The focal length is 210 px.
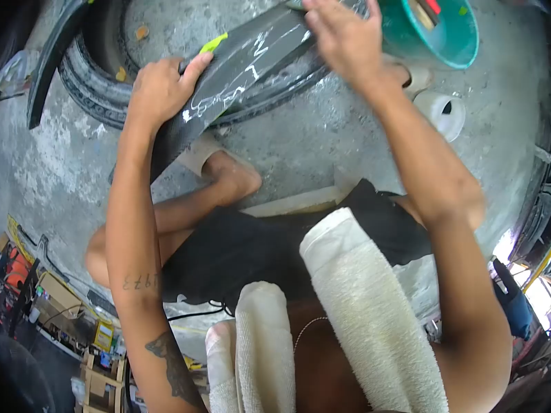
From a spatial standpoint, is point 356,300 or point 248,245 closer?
point 356,300

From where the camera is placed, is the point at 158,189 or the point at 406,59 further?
the point at 158,189

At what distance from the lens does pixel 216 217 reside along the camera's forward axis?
0.43 metres

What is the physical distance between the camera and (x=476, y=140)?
64.5 cm

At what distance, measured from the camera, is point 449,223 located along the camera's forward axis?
20.5 centimetres

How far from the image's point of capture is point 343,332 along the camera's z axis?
0.15 m

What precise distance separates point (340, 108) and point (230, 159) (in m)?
0.35

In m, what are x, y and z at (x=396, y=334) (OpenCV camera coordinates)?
(0.106, 0.116, 0.141)

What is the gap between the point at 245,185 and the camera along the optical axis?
531 mm

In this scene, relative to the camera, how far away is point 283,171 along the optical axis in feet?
2.12

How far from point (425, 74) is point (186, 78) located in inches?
24.27

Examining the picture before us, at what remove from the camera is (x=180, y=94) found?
0.736 feet

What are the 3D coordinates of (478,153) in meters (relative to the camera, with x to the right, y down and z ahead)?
(1.034, -0.270, 0.678)

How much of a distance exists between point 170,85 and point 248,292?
0.27m

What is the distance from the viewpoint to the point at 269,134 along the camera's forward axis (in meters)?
0.58

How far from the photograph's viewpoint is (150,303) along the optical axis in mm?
213

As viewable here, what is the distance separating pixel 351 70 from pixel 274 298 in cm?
30.2

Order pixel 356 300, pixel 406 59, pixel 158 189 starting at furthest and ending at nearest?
pixel 158 189
pixel 406 59
pixel 356 300

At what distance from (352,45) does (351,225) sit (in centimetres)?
23.1

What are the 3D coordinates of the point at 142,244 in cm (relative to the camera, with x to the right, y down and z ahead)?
(-16.1, 4.6, 21.8)

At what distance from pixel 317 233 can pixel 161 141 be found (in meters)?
0.25

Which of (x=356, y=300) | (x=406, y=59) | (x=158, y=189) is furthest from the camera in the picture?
(x=158, y=189)
